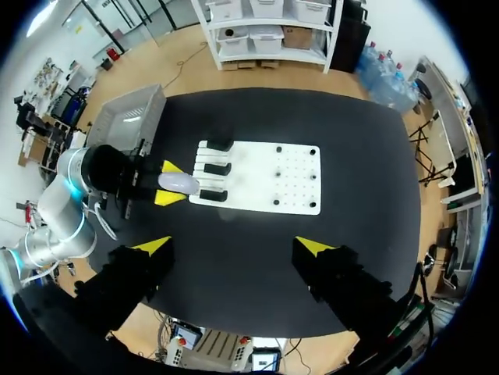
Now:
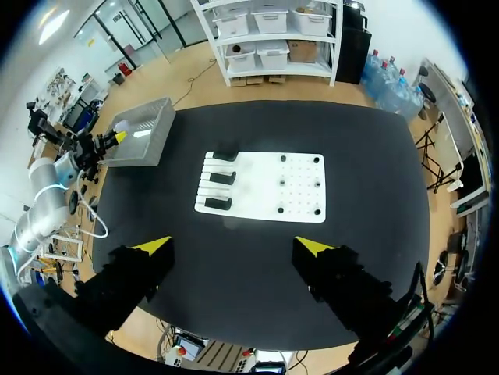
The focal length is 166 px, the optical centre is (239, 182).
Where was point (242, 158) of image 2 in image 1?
[237, 148]
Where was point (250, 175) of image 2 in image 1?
[246, 166]
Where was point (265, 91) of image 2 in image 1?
[257, 76]
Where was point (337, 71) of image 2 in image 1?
[332, 59]
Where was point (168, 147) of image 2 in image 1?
[159, 136]
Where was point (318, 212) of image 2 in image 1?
[313, 204]
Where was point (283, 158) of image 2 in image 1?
[279, 149]
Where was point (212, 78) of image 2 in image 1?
[203, 61]
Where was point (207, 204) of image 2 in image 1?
[201, 196]
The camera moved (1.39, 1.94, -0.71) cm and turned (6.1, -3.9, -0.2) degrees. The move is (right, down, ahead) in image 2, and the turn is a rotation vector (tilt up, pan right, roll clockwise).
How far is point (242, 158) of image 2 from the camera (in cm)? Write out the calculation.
In image 1: (237, 148)
Lens distortion: small
With the camera's turn undone = (237, 148) rotated by (-6.1, 3.9, 0.2) degrees = (248, 166)
Shift in y = 166 − 158 = 8 px, too small to triangulate
Estimated depth ≈ 39.7 cm
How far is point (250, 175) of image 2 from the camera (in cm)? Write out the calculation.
In image 1: (246, 166)
Lens distortion: small
With the camera's turn undone = (246, 166) rotated by (-6.1, 3.9, 0.2) degrees = (257, 184)
Shift in y = 184 − 175 = 9 px, too small to triangulate
Estimated depth ≈ 37.8 cm
